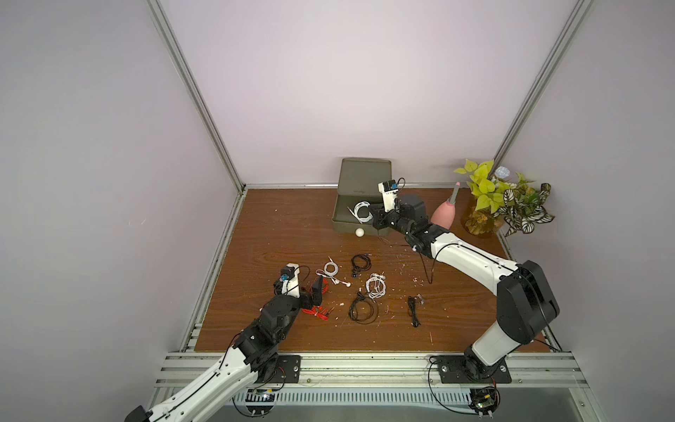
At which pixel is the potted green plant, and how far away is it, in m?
(484, 215), 0.962 m
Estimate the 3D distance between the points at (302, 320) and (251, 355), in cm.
27.4
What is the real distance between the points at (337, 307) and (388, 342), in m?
0.196
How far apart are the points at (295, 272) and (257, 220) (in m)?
0.507
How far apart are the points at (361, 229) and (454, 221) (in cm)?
43.6
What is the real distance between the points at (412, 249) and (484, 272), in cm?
17.9
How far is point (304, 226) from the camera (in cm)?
109.0
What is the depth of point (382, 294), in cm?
88.6
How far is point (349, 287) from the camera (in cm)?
90.8
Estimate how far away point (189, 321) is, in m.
0.895
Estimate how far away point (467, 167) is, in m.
0.969
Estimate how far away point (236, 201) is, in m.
1.257
